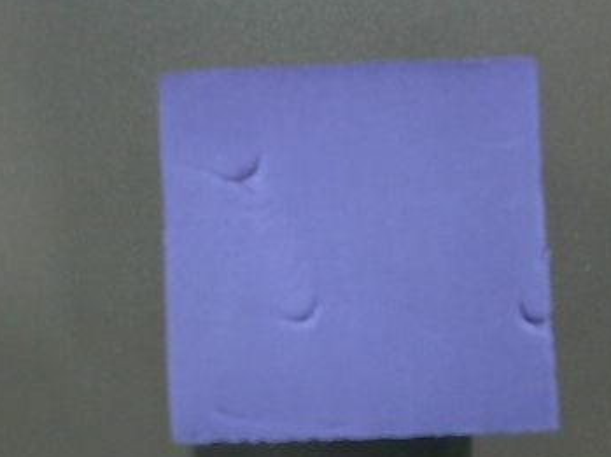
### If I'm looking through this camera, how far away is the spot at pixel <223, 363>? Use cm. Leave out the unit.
12.7

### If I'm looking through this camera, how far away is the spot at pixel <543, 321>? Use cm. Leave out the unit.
12.9

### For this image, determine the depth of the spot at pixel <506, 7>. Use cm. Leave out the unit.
19.5

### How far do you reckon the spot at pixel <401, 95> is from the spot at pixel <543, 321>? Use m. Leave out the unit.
0.042

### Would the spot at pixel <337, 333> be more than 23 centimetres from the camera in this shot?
no

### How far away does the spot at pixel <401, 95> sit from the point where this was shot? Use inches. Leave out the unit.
5.2

